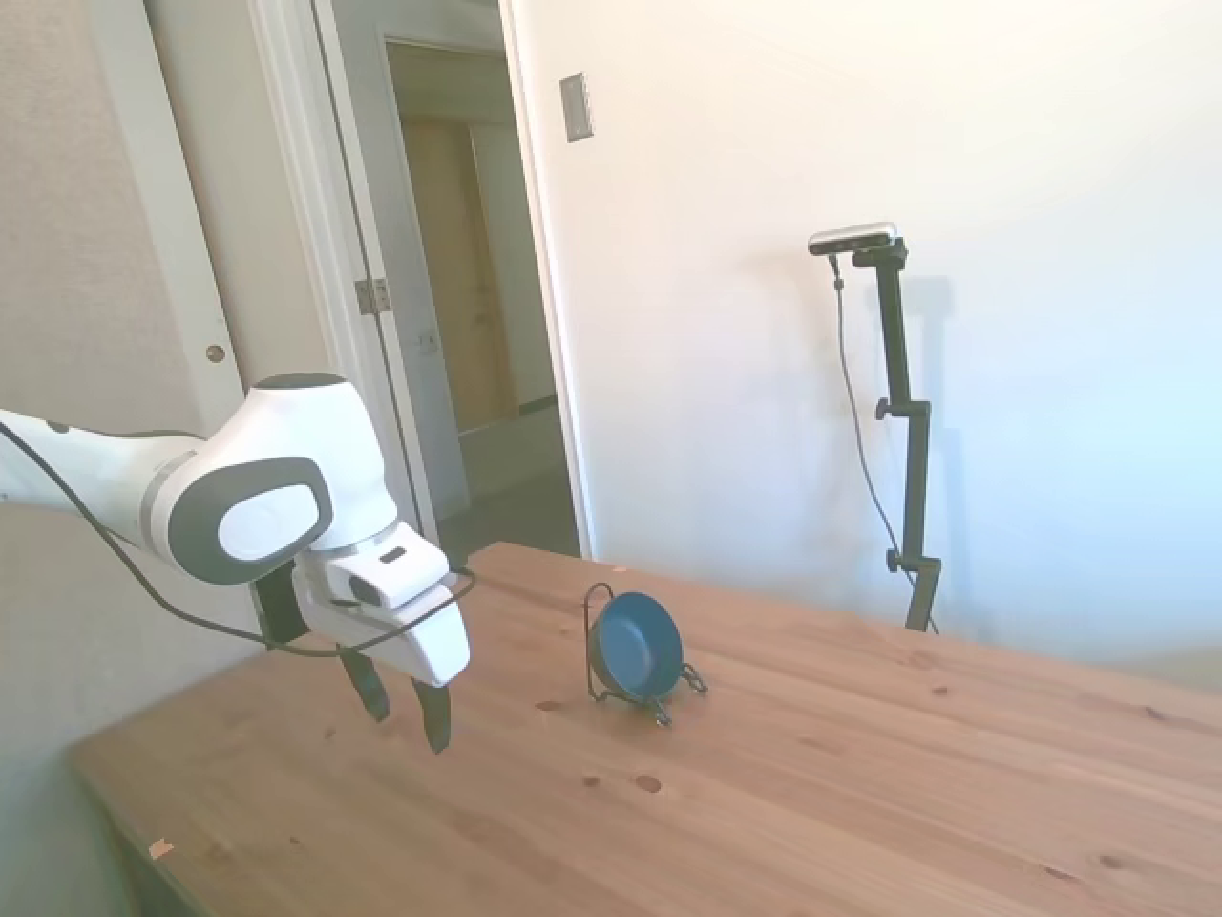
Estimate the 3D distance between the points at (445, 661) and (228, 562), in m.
0.183
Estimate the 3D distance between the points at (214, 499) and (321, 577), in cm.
12.9
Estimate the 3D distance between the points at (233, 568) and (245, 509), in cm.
4.2
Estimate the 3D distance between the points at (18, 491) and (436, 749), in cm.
38.0
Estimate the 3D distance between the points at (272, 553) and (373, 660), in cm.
22.8
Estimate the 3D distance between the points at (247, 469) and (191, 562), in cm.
7.1
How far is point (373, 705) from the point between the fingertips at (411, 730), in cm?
4.6
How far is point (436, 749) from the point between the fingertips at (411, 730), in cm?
4.8
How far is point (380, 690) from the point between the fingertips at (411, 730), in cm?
5.0
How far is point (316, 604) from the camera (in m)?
0.690
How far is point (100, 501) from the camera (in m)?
0.556
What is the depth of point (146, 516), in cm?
52.4
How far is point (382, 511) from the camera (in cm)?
61.4
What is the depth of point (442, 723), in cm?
67.3
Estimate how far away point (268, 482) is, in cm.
52.0
